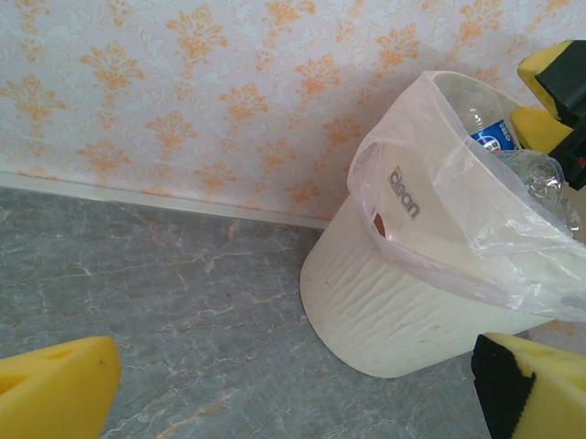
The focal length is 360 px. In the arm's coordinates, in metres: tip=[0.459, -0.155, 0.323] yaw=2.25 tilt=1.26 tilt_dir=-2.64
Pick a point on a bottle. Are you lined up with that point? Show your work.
Bottle: at (477, 105)
Going straight down, the gripper lands: below the picture
Offset right in the picture ≈ 0.258 m
Offset up in the picture ≈ 0.360 m
Picture right, in the arm's axes = (cos(yaw), sin(yaw)) = (cos(2.25), sin(2.25)) = (-0.628, 0.778)
Picture up, in the arm's axes = (-sin(yaw), cos(yaw)) = (-0.778, -0.628)
Move = offset right × picture right + offset up × picture up = 0.258 × (-0.628, 0.778) + 0.360 × (-0.778, -0.628) = (-0.442, -0.025) m
Target = tip + move = (0.459, -0.155) + (-0.442, -0.025) = (0.017, -0.180) m
Distance to move = √((-0.442)² + (-0.025)²) = 0.443 m
Lined up (within 0.02 m)? 0.443 ≥ 0.02, so no
